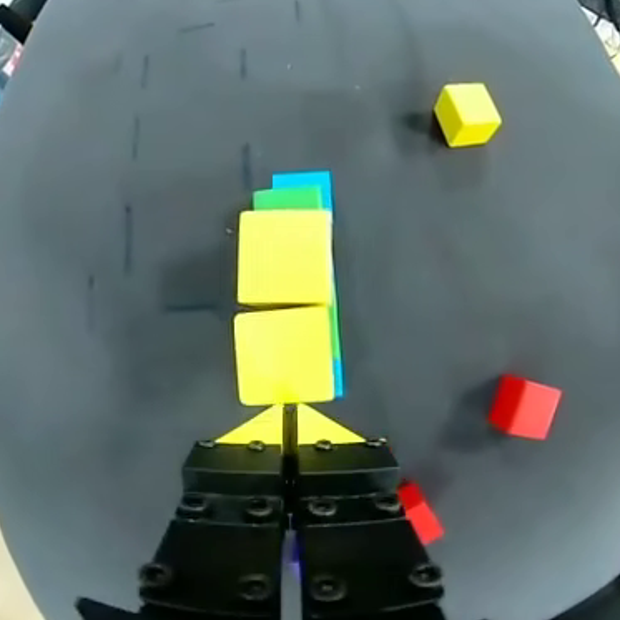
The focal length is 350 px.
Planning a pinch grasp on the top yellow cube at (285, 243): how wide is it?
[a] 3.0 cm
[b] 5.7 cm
[a]
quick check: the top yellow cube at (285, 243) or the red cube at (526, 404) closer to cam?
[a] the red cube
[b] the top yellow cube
[b]
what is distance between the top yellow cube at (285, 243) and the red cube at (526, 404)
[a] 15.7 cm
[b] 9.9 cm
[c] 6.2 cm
[a]
